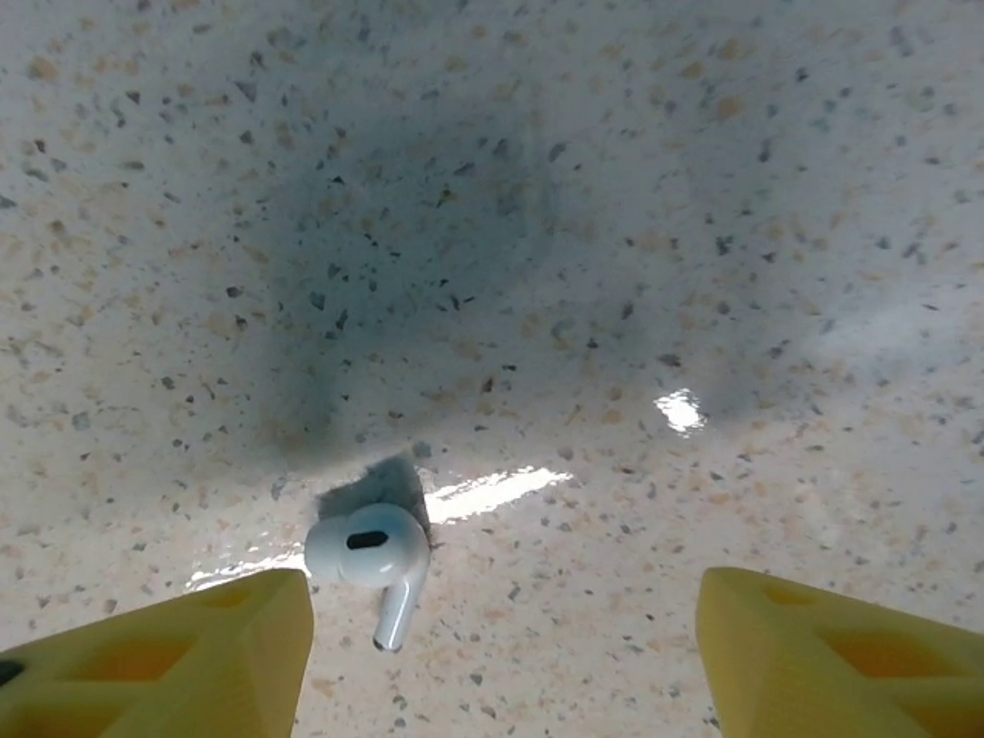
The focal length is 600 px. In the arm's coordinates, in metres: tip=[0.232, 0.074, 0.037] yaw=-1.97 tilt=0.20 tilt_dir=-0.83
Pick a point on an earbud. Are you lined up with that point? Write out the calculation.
Earbud: at (374, 546)
Where the gripper would land: (490, 509)
Offset right in the image: about -0.021 m
Offset up in the image: about 0.001 m
Image right, in the arm's axes = (cos(yaw), sin(yaw)) = (cos(-1.97), sin(-1.97)) = (-0.389, -0.921)
Image up, in the arm's axes = (-sin(yaw), cos(yaw)) = (0.921, -0.389)
Move = offset right * image right + offset up * image up = -0.021 * (-0.389, -0.921) + 0.001 * (0.921, -0.389) = (0.009, 0.019) m
Target = tip + move = (0.232, 0.074) + (0.009, 0.019) = (0.241, 0.093) m
Distance to move = sqrt(0.009^2 + 0.019^2) = 0.021 m
Lined up (within 0.02 m)? 0.021 >= 0.02, so no
